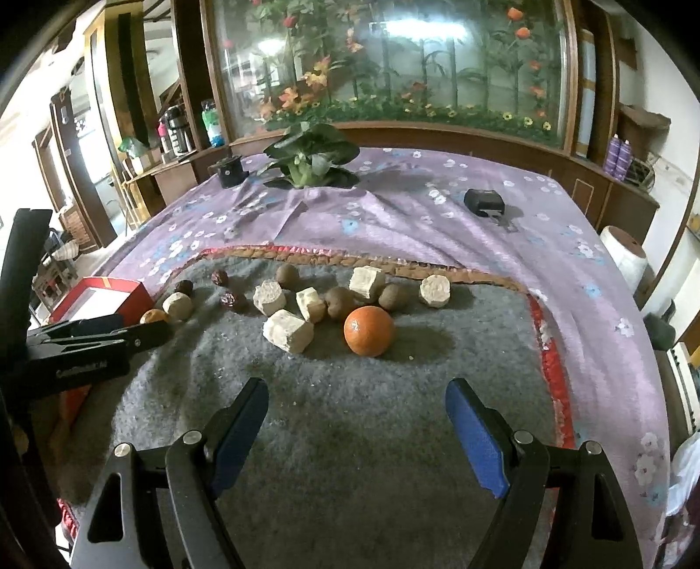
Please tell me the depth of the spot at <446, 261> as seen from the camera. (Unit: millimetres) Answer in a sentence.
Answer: From the lens, the spot at <446, 261> is about 248 millimetres away.
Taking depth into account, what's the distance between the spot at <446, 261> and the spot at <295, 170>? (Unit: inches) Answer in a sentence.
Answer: The estimated distance from the spot at <295, 170> to the spot at <446, 261> is 11.7 inches.
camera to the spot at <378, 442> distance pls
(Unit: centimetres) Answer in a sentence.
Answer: From the lens, the spot at <378, 442> is about 14.6 centimetres away.
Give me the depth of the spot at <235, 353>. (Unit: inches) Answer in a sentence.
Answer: The z-distance from the camera to the spot at <235, 353> is 7.8 inches.
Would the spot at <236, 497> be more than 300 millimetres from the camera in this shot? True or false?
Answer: false
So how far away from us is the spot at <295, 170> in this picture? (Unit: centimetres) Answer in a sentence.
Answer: The z-distance from the camera to the spot at <295, 170> is 39.1 centimetres.
